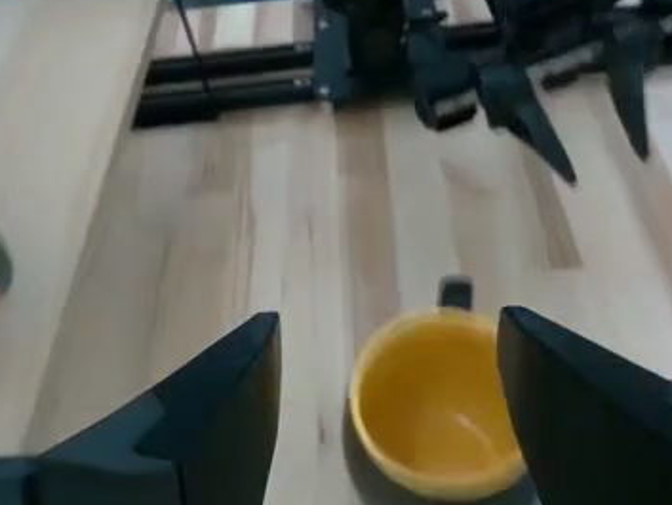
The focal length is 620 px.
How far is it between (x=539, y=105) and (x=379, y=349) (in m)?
0.191

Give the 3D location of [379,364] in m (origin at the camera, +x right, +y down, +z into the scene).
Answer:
(0.021, 0.054, 0.299)

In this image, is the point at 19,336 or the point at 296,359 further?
the point at 296,359

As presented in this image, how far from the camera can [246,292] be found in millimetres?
460

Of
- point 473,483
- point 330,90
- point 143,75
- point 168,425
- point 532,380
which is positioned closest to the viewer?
point 168,425

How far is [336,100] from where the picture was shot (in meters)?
0.555

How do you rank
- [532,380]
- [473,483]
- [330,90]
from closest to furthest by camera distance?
1. [532,380]
2. [473,483]
3. [330,90]

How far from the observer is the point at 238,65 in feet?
1.960

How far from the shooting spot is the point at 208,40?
0.638 metres

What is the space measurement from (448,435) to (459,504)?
0.047m

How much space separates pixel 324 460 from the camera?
37.9 centimetres

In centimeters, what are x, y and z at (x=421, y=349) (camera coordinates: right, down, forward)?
(4.3, 4.8, 31.1)

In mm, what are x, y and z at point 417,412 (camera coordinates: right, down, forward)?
(44, 85, 332)

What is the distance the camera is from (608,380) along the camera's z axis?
0.252 ft

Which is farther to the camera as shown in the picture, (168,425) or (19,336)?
(19,336)

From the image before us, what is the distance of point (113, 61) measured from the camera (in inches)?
15.86

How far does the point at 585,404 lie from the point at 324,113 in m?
0.521

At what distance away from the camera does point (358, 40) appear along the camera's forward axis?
541mm

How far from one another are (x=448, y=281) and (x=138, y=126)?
1.123 feet

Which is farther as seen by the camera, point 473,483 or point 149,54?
point 149,54

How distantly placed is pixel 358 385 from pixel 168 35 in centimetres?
50.2

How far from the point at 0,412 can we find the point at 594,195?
1.395 ft

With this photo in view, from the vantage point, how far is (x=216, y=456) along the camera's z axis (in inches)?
2.68
